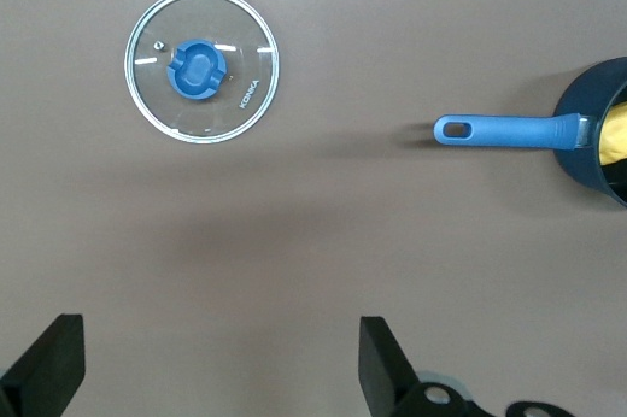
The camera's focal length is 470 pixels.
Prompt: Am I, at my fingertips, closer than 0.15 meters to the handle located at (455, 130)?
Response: no

